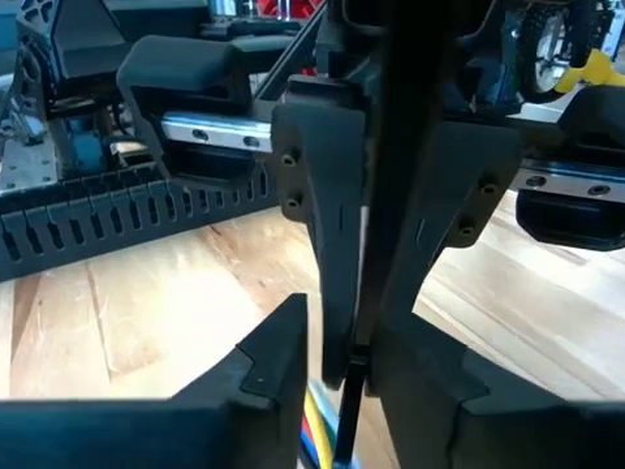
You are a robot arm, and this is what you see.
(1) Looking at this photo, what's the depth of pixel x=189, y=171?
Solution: about 167 mm
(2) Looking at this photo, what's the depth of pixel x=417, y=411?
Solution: about 73 mm
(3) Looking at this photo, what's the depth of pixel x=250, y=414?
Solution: about 37 mm
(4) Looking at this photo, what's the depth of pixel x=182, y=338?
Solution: about 243 mm
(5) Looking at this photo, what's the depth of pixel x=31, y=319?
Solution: about 255 mm
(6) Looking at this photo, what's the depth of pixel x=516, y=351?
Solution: about 236 mm
